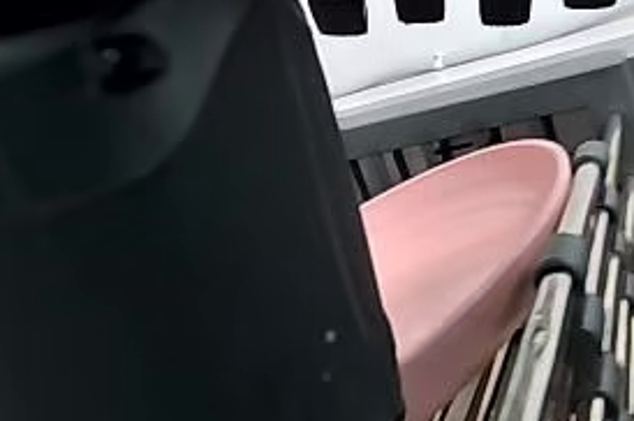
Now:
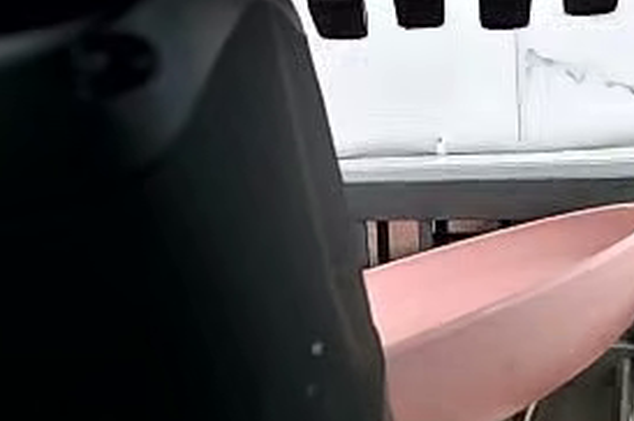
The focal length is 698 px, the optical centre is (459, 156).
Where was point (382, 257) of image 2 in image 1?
[400, 177]
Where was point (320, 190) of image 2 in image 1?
on the gripper
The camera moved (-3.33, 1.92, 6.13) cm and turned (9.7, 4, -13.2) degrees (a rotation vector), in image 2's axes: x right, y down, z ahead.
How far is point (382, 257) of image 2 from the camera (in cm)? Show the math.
In image 1: (400, 177)
Lens distortion: small
With the camera's turn undone = (400, 177) rotated by (-9.7, -4, 13.2) degrees = (332, 276)
Disparity in x = 332 - 382 = -50 px
Pixels from centre = 332 - 459 = -127 px
Depth = (focal length × move right - pixels from centre × move ahead) / disparity = (698 × (-3.33) - (-127) × 6.13) / (-50) = (-2324.34 - (-778.51)) / (-50) = -1545.83 / (-50) = 30.9 cm
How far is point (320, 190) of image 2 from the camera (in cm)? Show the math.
In image 1: it moves with the camera, so can't triangulate
Depth ≈ 6.7 cm
